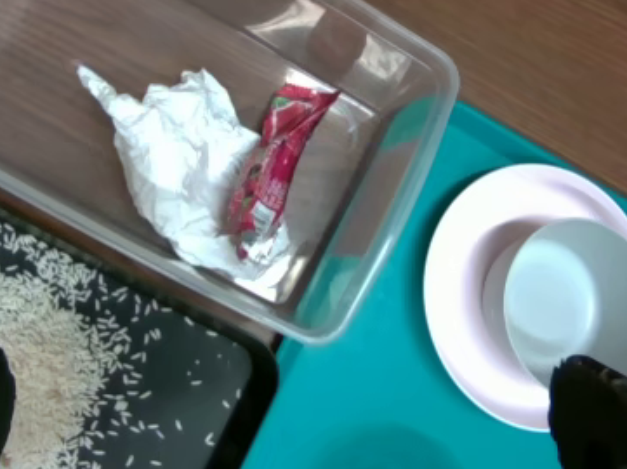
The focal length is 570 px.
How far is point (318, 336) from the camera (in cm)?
29.0
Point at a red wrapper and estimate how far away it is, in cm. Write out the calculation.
Location: (301, 105)
Endpoints: (248, 157), (293, 177)
Apparent size = sqrt((293 - 248)^2 + (177 - 157)^2) = 49 px
Actual size ≈ 3.2 cm
Distance from the camera = focal length * actual size / apparent size = 570 * 3.2 / 49 = 37.2 cm
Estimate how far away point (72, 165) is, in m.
0.37
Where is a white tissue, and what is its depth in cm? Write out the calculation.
Location: (184, 143)
Endpoints: (135, 201), (251, 150)
Apparent size = sqrt((251 - 135)^2 + (201 - 150)^2) = 127 px
Actual size ≈ 8.2 cm
Distance from the camera = focal length * actual size / apparent size = 570 * 8.2 / 127 = 36.8 cm
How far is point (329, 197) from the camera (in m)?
0.41
